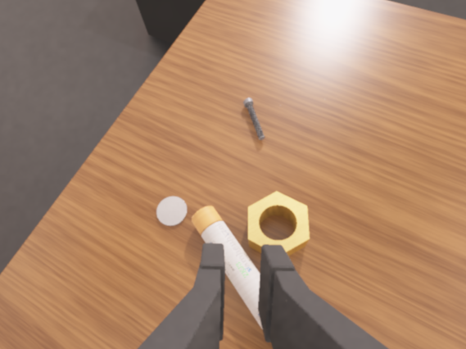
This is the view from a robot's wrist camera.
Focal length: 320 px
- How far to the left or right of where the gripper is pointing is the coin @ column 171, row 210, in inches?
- 1.7 inches left
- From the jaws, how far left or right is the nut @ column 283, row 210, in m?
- 0.037 metres right
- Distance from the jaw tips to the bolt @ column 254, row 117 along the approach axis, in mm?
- 165 millimetres
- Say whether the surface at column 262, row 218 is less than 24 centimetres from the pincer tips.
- yes
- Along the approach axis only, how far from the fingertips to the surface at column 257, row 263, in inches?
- 4.1 inches
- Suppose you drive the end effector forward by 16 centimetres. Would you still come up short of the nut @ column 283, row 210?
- no
